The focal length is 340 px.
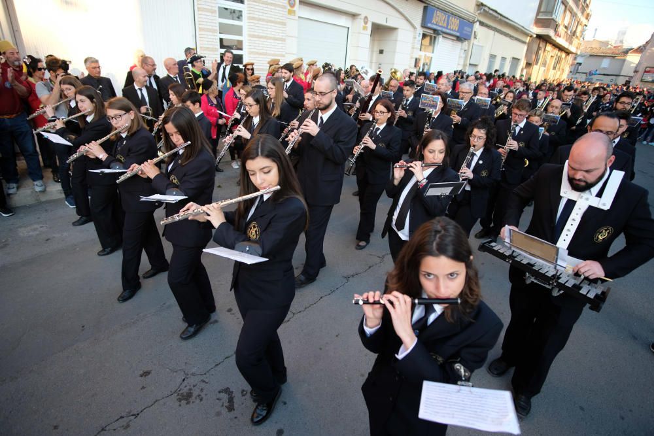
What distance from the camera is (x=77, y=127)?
16.7 ft

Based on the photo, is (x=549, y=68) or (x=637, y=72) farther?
(x=549, y=68)

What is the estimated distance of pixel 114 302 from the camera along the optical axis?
149 inches

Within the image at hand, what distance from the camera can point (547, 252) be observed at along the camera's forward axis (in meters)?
2.15

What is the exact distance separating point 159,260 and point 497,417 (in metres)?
4.06

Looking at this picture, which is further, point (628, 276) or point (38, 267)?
point (628, 276)

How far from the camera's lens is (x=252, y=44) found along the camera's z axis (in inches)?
446

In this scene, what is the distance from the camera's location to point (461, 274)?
1672 mm

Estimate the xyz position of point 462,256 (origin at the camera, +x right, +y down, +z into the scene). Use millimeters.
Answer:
(658, 188, 1641)

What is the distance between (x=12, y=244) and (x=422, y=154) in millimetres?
5601

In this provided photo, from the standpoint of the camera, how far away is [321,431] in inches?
102

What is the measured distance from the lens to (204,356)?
10.4ft

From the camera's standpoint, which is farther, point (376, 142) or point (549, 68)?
point (549, 68)

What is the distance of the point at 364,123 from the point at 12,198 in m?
6.15

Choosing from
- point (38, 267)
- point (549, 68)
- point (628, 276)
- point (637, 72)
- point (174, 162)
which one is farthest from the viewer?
point (549, 68)

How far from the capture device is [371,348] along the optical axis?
1818mm

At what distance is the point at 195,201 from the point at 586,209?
314cm

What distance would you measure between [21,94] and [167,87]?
2.77 metres

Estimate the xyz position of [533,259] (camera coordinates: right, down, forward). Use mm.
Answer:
(1385, 280, 2254)

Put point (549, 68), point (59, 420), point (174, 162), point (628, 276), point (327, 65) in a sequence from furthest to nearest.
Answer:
point (549, 68) → point (327, 65) → point (628, 276) → point (174, 162) → point (59, 420)

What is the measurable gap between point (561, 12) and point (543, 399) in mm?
43916

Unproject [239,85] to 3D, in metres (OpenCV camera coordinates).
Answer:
(-2.06, -3.12, 7.90)

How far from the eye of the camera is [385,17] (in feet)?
53.2
